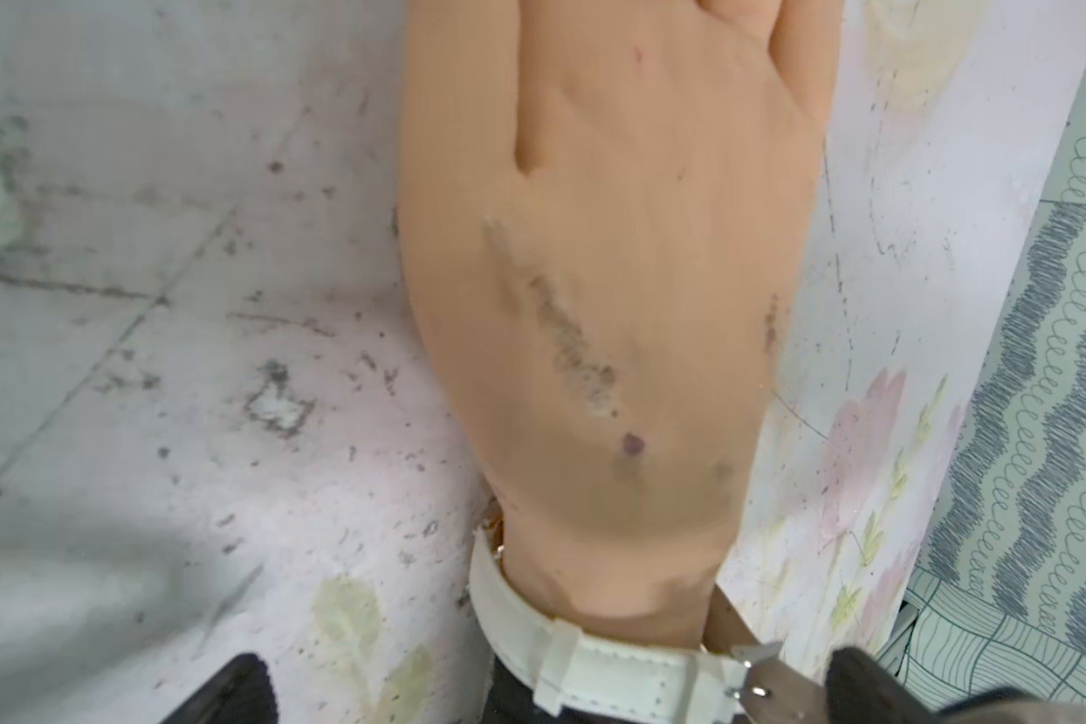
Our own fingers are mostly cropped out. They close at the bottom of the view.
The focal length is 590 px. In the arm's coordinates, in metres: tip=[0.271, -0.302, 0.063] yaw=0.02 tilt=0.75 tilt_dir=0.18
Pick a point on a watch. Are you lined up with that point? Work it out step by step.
Watch: pixel (615, 685)
Where the gripper would land if lowered straight down: (405, 547)
Gap right in the image ≈ 0.021 m
Gap up in the image ≈ -0.018 m
Image right, in the arm's axes = (cos(yaw), sin(yaw)) = (cos(0.02), sin(0.02)) = (1.000, 0.020)
Image up, in the arm's axes = (-sin(yaw), cos(yaw)) = (-0.020, 1.000)
Move = gap right × image right + gap up × image up = 0.021 × (1.000, 0.020) + (-0.018) × (-0.020, 1.000) = (0.021, -0.018) m
Target = tip + move = (0.271, -0.302) + (0.021, -0.018) = (0.292, -0.320) m
Distance to move = √(0.021² + (-0.018)²) = 0.028 m
Lined up (within 0.02 m)? 0.028 ≥ 0.02, so no
